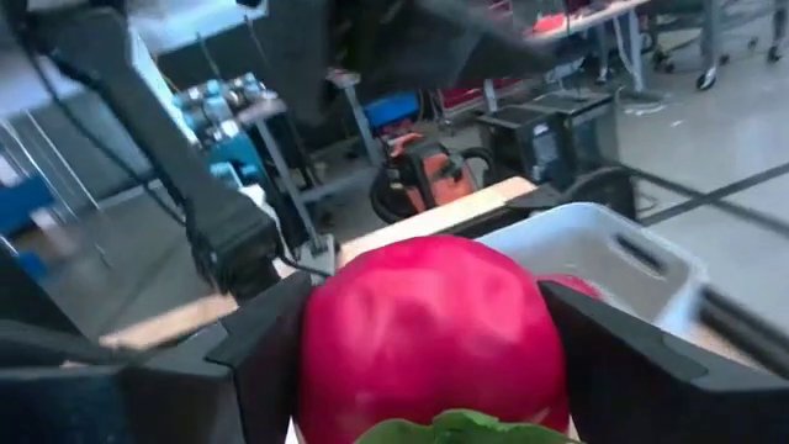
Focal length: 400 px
finger-to-red fruit @ [432, 338] gap: 0.032 m
